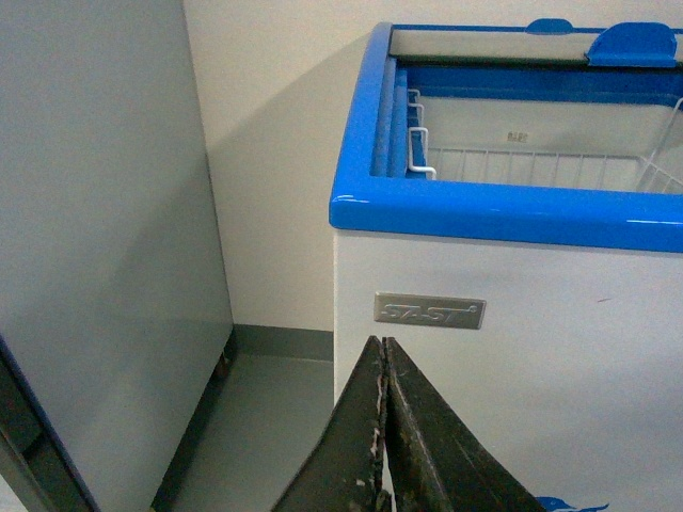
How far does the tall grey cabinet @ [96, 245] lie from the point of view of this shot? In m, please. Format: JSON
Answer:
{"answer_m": 0.564}
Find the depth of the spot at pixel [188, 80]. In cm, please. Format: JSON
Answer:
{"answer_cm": 77.2}
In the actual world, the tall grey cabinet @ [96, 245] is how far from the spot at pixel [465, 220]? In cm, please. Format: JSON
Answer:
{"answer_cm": 51.2}
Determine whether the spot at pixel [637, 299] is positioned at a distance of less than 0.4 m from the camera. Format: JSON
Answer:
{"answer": true}
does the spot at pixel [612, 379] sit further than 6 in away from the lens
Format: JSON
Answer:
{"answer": true}
